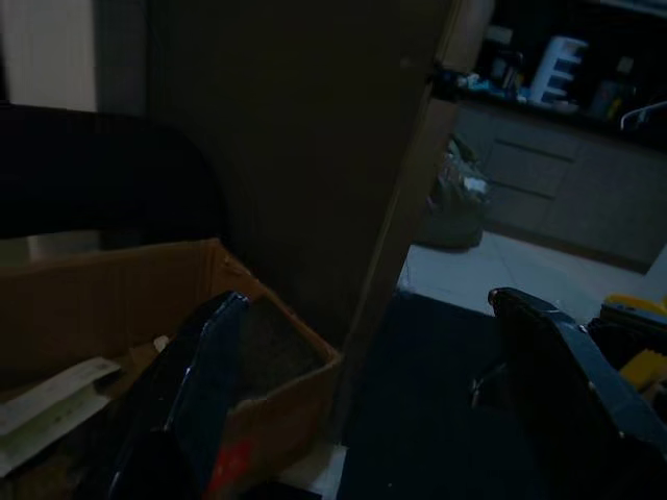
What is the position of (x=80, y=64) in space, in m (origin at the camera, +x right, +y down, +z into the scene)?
(-0.375, -0.269, 0.616)

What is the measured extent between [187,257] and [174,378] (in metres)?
0.60

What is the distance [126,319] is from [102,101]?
33.4cm

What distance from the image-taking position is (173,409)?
0.07 meters

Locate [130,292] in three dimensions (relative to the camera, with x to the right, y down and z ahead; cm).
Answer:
(-29.3, 6.3, 59.9)

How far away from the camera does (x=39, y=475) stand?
0.46 meters

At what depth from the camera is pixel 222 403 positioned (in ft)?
0.28

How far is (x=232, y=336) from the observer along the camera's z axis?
0.319 feet

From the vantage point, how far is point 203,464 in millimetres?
75

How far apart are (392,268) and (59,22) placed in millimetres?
652

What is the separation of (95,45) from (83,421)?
1.695 feet

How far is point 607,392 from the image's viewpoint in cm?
6.8

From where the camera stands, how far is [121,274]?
1.899ft

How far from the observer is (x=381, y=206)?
0.77 meters

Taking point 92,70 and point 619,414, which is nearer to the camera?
point 619,414

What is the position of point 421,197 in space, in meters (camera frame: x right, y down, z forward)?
(0.151, -0.090, 0.755)

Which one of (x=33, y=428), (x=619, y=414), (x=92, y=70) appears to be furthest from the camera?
(x=92, y=70)

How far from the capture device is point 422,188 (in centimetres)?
74.5

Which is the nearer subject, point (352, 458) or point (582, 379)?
point (582, 379)

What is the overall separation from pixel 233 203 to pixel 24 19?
1.313 ft

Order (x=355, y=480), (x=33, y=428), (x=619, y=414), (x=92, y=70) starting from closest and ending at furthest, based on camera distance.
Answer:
(x=619, y=414) → (x=33, y=428) → (x=92, y=70) → (x=355, y=480)

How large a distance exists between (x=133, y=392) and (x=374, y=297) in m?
0.79

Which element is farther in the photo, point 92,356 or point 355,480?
point 355,480
